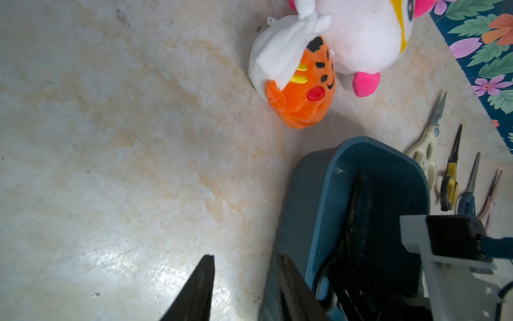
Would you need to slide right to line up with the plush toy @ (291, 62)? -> yep
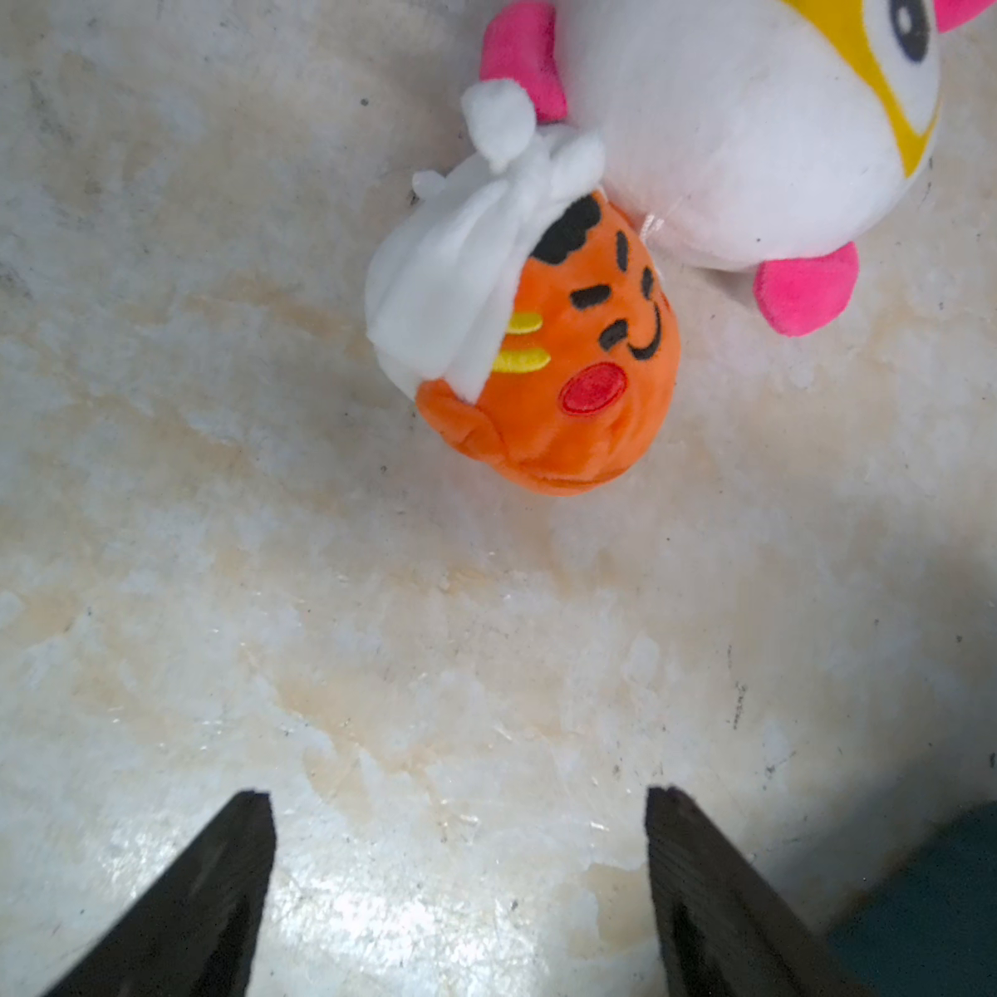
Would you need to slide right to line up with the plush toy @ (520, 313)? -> yep
